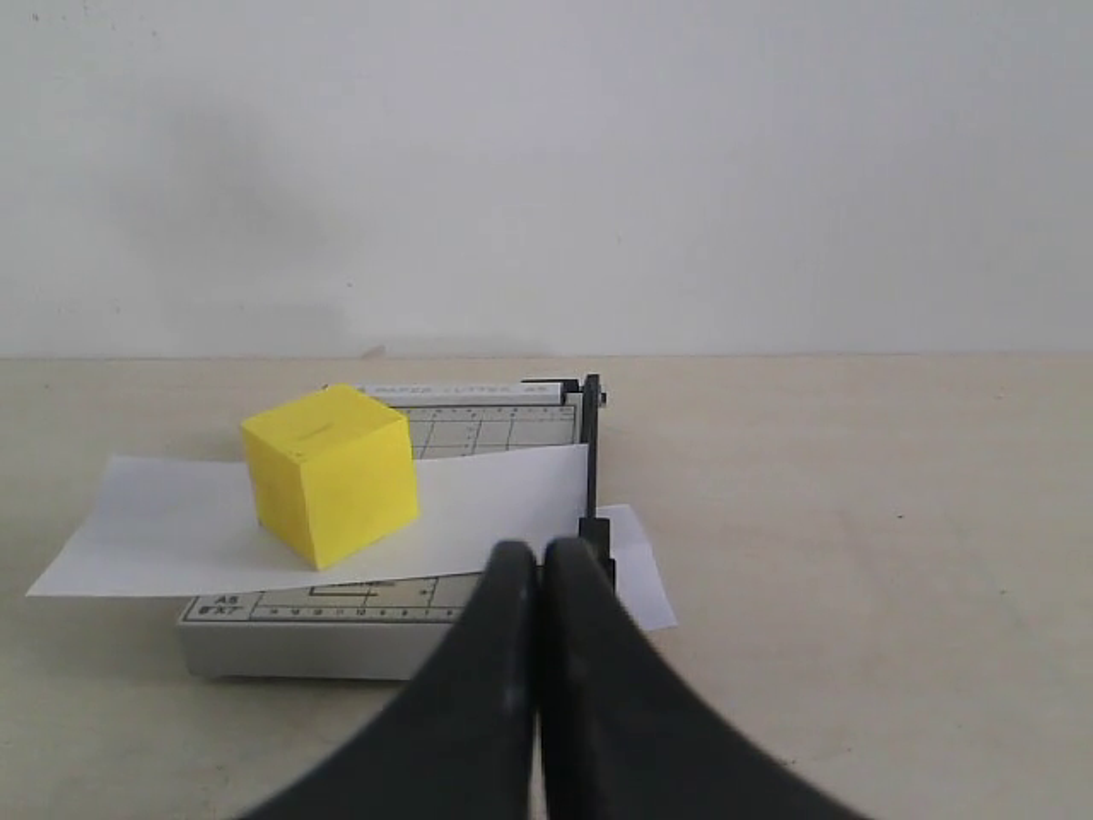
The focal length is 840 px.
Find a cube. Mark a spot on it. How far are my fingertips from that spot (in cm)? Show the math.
Where the fingertips would meet: pixel (539, 596), depth: about 12.0 cm
Cube: pixel (332, 451), depth: about 39.5 cm
Ahead = object depth - fingertip depth = 39.5 - 12.0 = 27.5 cm
Right of the fingertips: about -9.9 cm
Down from the fingertips: about 0.5 cm
Total distance = sqrt(ahead^2 + right^2 + down^2) = sqrt(27.5^2 + (-9.9)^2 + 0.5^2) = 29.2 cm
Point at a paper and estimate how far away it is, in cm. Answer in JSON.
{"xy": [173, 530], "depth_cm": 44.6}
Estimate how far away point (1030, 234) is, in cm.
61.6
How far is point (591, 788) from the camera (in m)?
0.064
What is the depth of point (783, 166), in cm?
60.9
